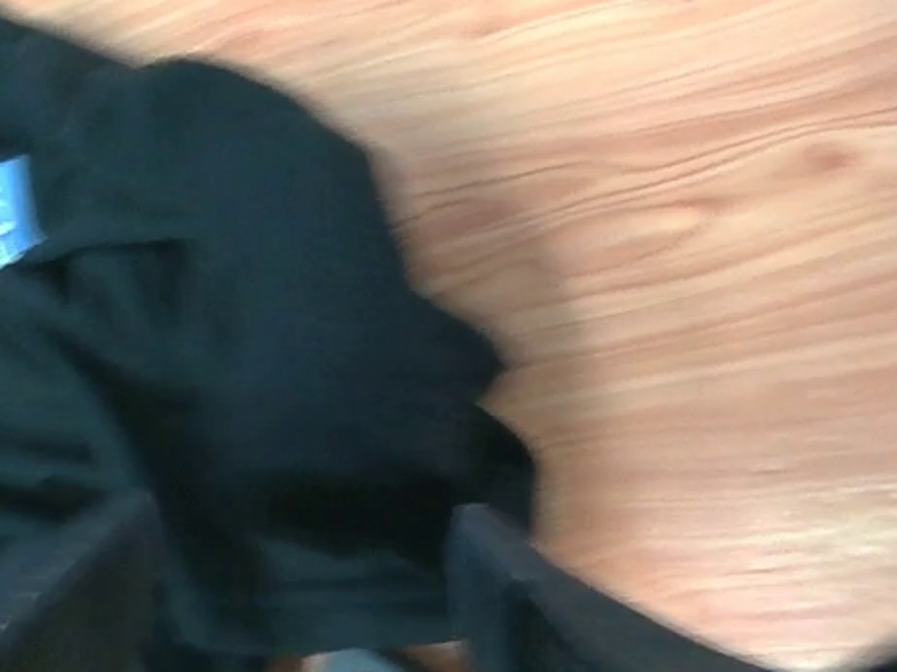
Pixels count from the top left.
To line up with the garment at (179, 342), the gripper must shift left.
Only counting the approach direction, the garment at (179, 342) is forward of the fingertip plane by 0.07 meters.
